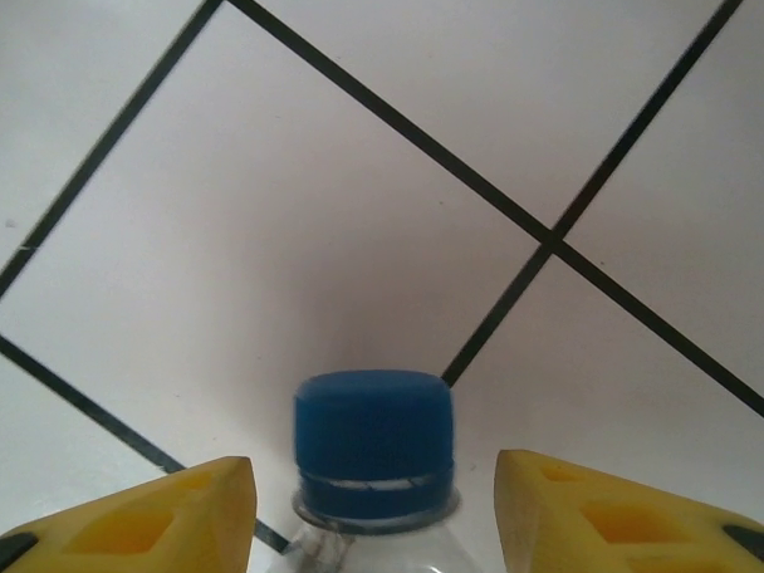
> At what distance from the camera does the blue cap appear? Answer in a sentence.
The blue cap appears at a camera distance of 10.4 centimeters.
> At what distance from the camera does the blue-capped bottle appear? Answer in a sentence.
The blue-capped bottle appears at a camera distance of 10.6 centimeters.
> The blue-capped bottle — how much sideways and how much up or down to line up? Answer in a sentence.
To line the gripper up with the blue-capped bottle, it should move 0.1 centimeters to the right and 1.4 centimeters down.
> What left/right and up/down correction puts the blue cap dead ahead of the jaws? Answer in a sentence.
For the TCP to aim directly at the blue cap, the required in-plane correction is 0.1 centimeters to the right and 0.1 centimeters up.
